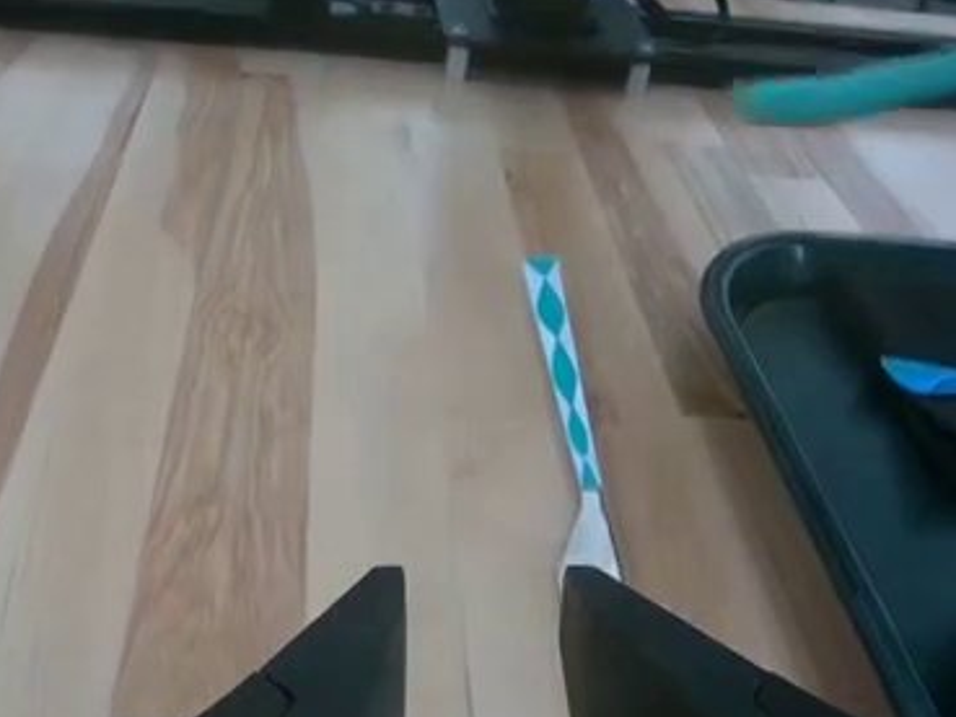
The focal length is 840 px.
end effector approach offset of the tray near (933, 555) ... 0.138 metres.
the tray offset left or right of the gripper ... Right 0.154 metres.
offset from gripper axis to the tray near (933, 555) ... Right 0.154 metres; down 0.066 metres.
